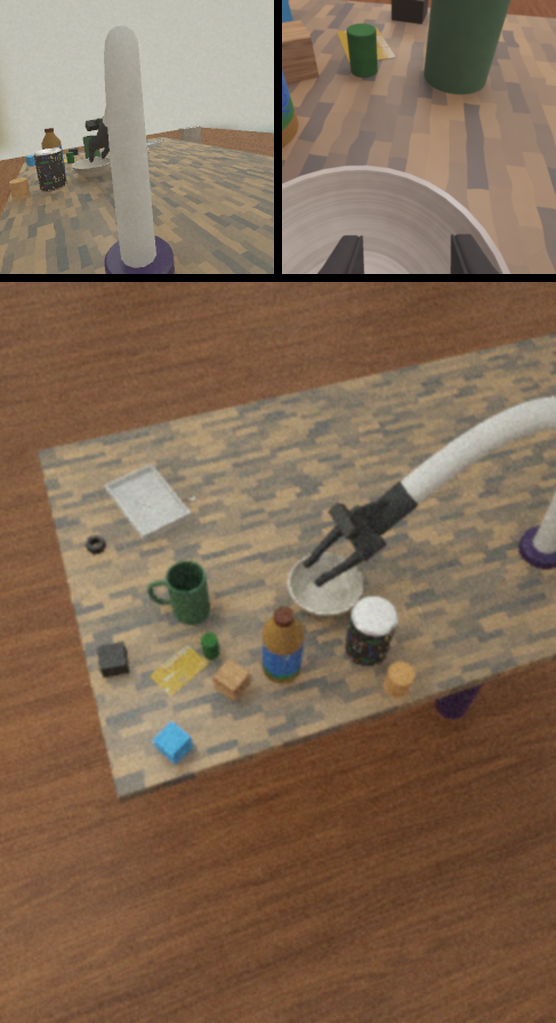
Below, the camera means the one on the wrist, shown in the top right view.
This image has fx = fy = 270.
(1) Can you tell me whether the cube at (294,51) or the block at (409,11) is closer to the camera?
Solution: It looks like the cube is nearer.
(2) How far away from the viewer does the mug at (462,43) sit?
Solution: Approximately 23.1 centimetres.
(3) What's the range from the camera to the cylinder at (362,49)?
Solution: Estimated at 25.4 centimetres.
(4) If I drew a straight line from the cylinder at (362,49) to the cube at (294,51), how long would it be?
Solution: 6.3 centimetres or so.
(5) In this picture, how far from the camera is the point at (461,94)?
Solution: 26.8 centimetres.
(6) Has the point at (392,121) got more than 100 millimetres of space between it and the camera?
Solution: Yes.
